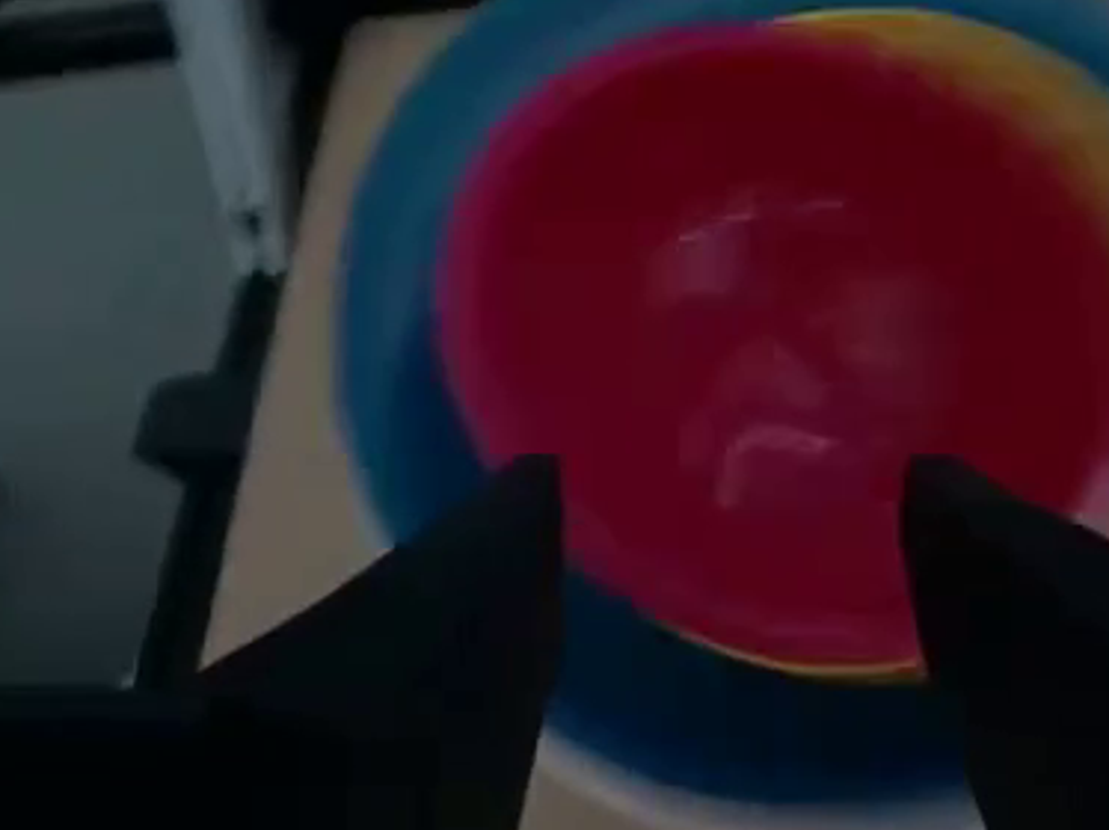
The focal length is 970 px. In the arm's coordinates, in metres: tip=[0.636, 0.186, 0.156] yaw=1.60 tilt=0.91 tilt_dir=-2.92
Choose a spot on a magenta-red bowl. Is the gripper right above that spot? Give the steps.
Magenta-red bowl: pixel (796, 339)
Going straight down, the gripper lands at: (771, 584)
Gap right in the image ≈ 0.007 m
Gap up in the image ≈ 0.041 m
Image right, in the arm's axes = (cos(yaw), sin(yaw)) = (cos(1.60), sin(1.60)) = (-0.029, 1.000)
Image up, in the arm's axes = (-sin(yaw), cos(yaw)) = (-1.000, -0.029)
Move = gap right × image right + gap up × image up = 0.007 × (-0.029, 1.000) + 0.041 × (-1.000, -0.029) = (-0.041, 0.006) m
Target = tip + move = (0.636, 0.186) + (-0.041, 0.006) = (0.595, 0.192) m
Length of the move = √((-0.041)² + 0.006²) = 0.041 m
Lined up (within 0.02 m)? 0.041 ≥ 0.02, so no
